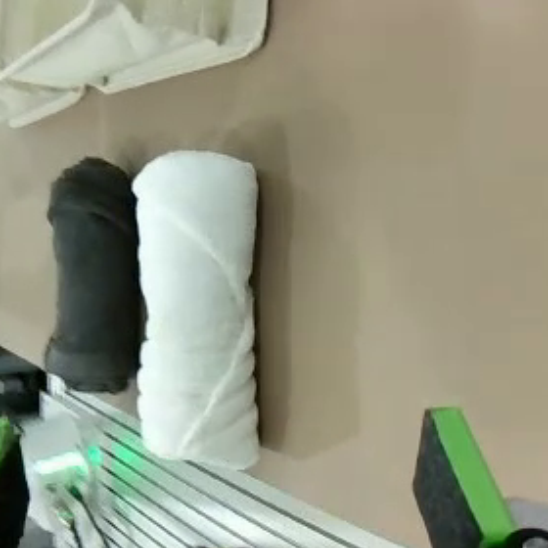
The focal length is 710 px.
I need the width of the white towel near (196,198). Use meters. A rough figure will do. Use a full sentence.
The width across the white towel near (196,198) works out to 0.07 m.
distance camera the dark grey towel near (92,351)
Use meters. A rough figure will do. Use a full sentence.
The dark grey towel near (92,351) sits 0.61 m from the camera.
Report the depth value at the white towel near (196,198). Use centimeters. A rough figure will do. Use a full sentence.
From the viewpoint of this photo, the white towel near (196,198) is 46 cm away.
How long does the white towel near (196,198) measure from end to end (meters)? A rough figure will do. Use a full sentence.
At full length, the white towel near (196,198) measures close to 0.20 m.
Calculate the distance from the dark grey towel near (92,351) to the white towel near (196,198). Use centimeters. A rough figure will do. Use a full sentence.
The white towel near (196,198) lies at a distance from the dark grey towel near (92,351) of about 21 cm.
